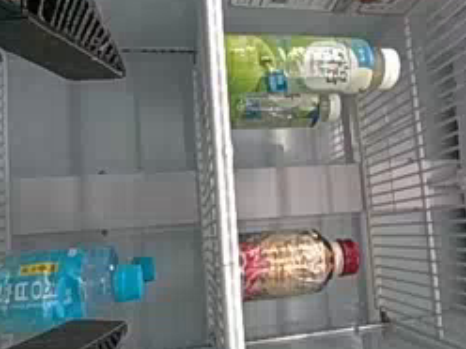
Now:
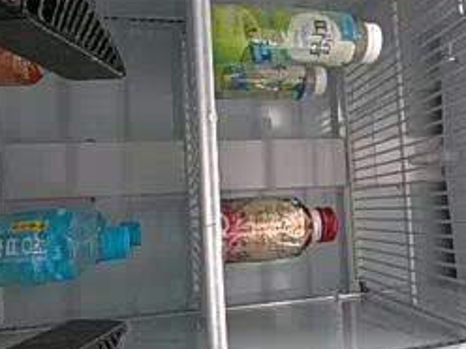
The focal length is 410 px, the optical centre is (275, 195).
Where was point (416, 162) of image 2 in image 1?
[434, 187]
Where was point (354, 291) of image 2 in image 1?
[374, 322]
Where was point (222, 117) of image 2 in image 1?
[237, 148]
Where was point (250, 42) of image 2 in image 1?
[265, 72]
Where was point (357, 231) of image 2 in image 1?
[376, 259]
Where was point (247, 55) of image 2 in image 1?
[262, 85]
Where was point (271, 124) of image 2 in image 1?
[284, 151]
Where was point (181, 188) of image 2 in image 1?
[194, 218]
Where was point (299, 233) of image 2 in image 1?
[320, 268]
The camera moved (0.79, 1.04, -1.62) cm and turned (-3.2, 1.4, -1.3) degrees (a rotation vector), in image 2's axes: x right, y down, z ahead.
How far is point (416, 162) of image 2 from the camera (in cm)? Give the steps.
In image 1: (434, 187)
Lens distortion: small
Corrected for the turn = (434, 187) rotated by (3.2, -1.4, 1.3) degrees = (423, 168)
Parallax in x = 423 - 416 = 7 px, too small to triangulate
Estimated depth: about 73.4 cm
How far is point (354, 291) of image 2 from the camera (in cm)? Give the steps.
In image 1: (374, 322)
Lens distortion: small
Corrected for the turn = (374, 322) rotated by (3.2, -1.4, 1.3) degrees = (359, 299)
Parallax in y = 299 - 291 = 8 px, too small to triangulate
Estimated depth: about 72.1 cm
